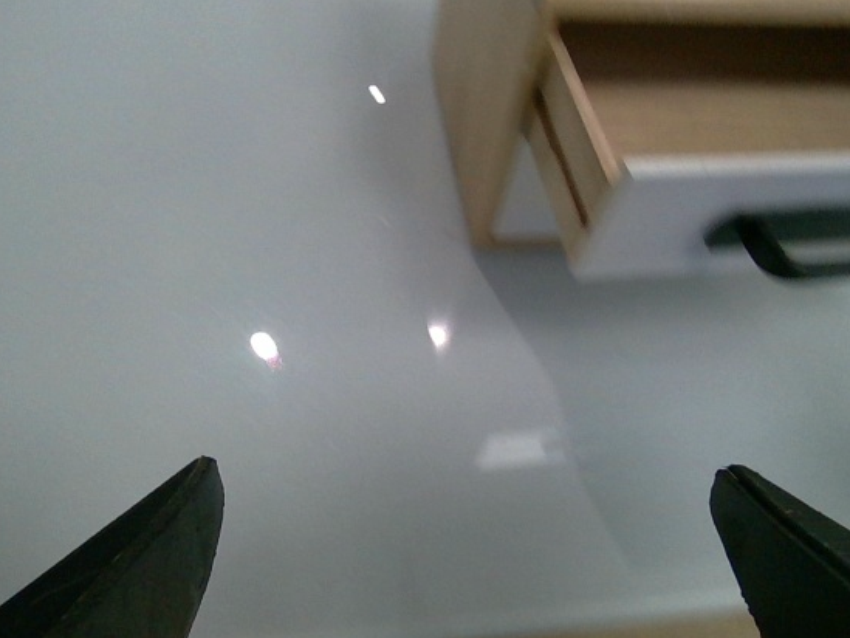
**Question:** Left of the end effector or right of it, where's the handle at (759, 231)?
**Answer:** right

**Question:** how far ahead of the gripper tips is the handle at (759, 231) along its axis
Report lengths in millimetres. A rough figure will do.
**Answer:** 210

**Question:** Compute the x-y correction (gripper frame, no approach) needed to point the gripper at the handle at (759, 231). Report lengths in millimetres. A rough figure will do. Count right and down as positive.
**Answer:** 163, 29

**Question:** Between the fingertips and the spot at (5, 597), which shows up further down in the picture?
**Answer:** the spot at (5, 597)

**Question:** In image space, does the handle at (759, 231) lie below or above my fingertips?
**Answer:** above

